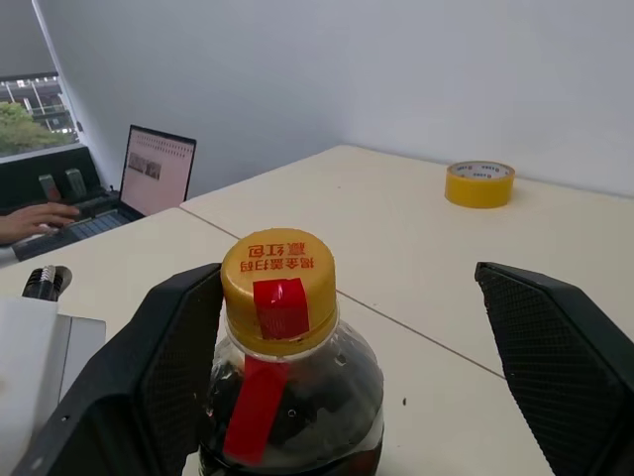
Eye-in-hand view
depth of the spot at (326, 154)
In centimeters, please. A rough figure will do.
Roughly 81cm.
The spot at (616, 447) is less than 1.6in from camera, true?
Nope.
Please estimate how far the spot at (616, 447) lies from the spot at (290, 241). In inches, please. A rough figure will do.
Around 3in.
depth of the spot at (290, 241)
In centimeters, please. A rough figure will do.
The depth is 10cm.
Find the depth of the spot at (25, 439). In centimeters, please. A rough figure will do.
The depth is 9cm.
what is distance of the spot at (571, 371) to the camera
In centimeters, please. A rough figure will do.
The camera is 7cm from the spot at (571, 371).
